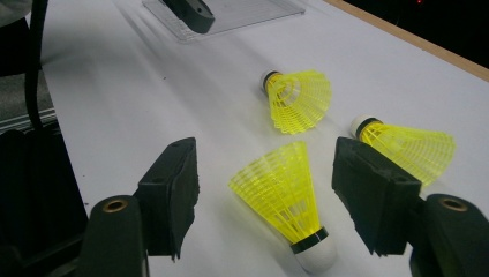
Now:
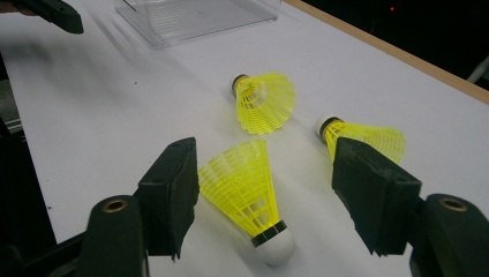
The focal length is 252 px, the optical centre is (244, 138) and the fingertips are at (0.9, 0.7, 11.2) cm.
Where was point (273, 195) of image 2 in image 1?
[314, 200]
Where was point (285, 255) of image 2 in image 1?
[326, 264]
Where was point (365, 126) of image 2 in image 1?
[408, 128]
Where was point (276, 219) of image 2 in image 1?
[317, 226]
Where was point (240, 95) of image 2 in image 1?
[273, 92]
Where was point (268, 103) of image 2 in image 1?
[300, 101]
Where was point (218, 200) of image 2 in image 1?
[257, 204]
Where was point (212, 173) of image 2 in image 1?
[253, 176]
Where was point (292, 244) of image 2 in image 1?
[334, 253]
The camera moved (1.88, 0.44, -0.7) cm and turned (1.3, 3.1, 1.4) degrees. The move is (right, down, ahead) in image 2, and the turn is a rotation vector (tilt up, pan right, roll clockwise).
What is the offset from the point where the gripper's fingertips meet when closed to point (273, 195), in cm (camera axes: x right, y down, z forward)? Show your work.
Match in image 1: (314, 200)
Lens distortion: small
Corrected for the turn = (314, 200) rotated by (-1.3, -3.1, -1.4) degrees = (301, 204)
Shift in x = 301 - 273 = 28 px
Pixels from centre = 301 - 244 = 57 px
Depth = (focal length * move right - pixels from centre * move ahead) / shift = (252 * 1.88 - 57 * (-0.7)) / 28 = (473.76 - (-39.9)) / 28 = 513.66 / 28 = 18.3 cm
Right of the camera = (x - centre x) * depth / focal length = (273 - 244) * 18.3 / 252 = 2.1 cm
Down from the camera = (y - centre y) * depth / focal length = (195 - 138) * 18.3 / 252 = 4.1 cm
From the fingertips = (right, down, depth) - fingertips = (2.1, 4.1, 18.3) - (0.9, 0.7, 11.2) = (1.2, 3.4, 7.1) cm
If I closed now, would that point be between the fingertips? no
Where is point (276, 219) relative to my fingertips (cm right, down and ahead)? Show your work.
Match in image 1: (317, 226)
Lens distortion: small
Corrected for the turn = (317, 226) rotated by (-1.3, -3.1, -1.4) degrees = (305, 230)
Shift in x = 305 - 276 = 29 px
Pixels from centre = 305 - 244 = 61 px
Depth = (focal length * move right - pixels from centre * move ahead) / shift = (252 * 1.88 - 61 * (-0.7)) / 29 = (473.76 - (-42.7)) / 29 = 516.46 / 29 = 17.8 cm
Right of the camera = (x - centre x) * depth / focal length = (276 - 244) * 17.8 / 252 = 2.3 cm
Down from the camera = (y - centre y) * depth / focal length = (219 - 138) * 17.8 / 252 = 5.7 cm
From the fingertips = (right, down, depth) - fingertips = (2.3, 5.7, 17.8) - (0.9, 0.7, 11.2) = (1.4, 5.0, 6.6) cm
If I closed now, would that point be between the fingertips? no
